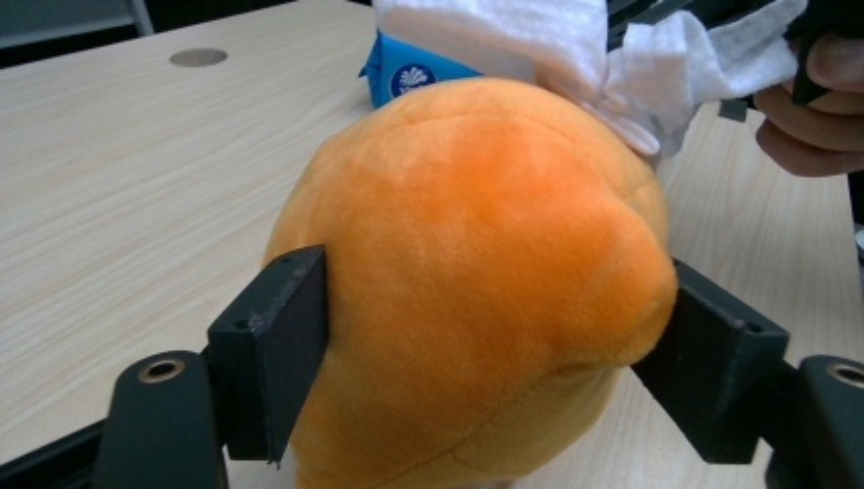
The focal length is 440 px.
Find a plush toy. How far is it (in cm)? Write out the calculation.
Pixel: (469, 235)
Endpoints: (332, 304), (668, 252)
Span in the image = sqrt((668 - 332)**2 + (304 - 252)**2) = 340 px
Physical span ~ 6.0 cm
Distance = focal length * physical span / span in the image = 440 * 6.0 / 340 = 7.8 cm
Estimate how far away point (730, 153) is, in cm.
33.5
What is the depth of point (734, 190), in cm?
29.6
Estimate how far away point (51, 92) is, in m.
0.337
